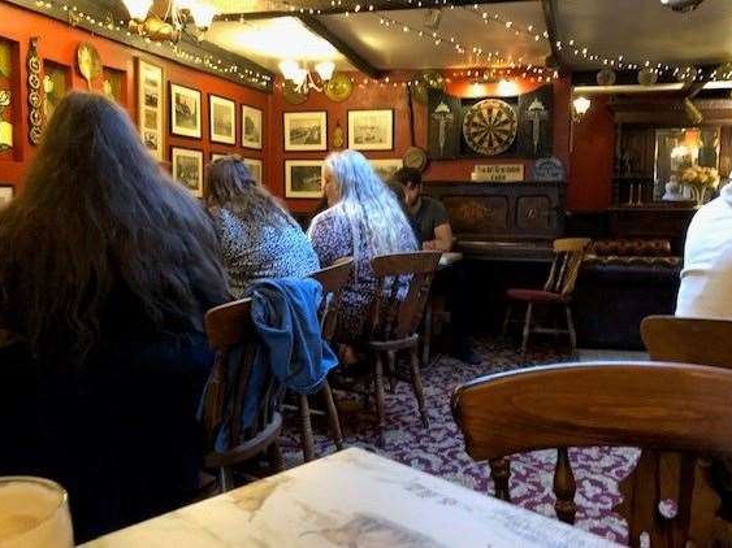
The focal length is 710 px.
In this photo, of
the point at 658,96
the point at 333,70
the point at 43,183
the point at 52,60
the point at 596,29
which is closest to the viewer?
the point at 43,183

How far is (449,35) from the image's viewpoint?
21.9 feet

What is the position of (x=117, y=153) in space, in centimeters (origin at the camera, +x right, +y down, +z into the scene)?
(-64, -31, 182)

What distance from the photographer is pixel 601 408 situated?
89 cm

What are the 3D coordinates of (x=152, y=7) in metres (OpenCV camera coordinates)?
(-1.65, -2.06, 5.48)

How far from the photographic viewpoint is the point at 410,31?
6522 mm

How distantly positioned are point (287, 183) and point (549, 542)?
26.4ft

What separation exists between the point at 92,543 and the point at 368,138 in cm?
781

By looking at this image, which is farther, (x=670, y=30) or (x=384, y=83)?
(x=384, y=83)

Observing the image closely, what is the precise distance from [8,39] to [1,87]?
0.32 metres

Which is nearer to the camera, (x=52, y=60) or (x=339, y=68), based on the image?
(x=52, y=60)

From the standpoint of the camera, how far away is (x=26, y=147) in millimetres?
4854

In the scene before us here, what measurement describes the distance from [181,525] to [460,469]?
262 centimetres

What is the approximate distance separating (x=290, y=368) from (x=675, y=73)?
7948 millimetres

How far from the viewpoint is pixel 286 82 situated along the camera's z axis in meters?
8.21

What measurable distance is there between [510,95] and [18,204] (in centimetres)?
678

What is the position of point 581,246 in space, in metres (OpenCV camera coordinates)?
(1.71, -0.22, 5.60)

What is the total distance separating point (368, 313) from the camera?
348 centimetres

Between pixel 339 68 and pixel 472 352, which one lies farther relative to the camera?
pixel 339 68

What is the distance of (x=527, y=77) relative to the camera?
7.80 metres

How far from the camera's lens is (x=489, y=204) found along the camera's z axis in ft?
23.1

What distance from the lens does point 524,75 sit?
7797 millimetres

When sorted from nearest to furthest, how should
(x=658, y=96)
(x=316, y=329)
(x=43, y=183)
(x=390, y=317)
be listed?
(x=43, y=183)
(x=316, y=329)
(x=390, y=317)
(x=658, y=96)
